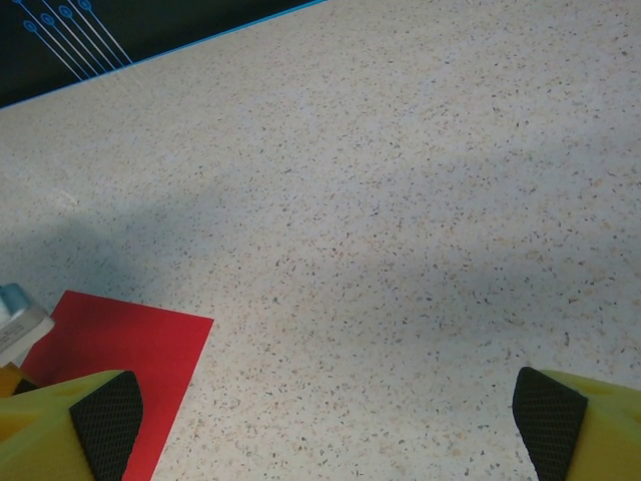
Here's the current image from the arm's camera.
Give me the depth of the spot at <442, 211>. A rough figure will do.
290 millimeters

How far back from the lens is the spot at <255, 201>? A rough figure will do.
360 millimeters

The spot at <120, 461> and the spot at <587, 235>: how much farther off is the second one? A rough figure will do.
160 millimeters

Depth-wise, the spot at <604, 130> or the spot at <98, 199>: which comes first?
the spot at <604, 130>

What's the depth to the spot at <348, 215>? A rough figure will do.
317 millimeters

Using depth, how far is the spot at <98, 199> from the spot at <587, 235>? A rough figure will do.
473 millimeters

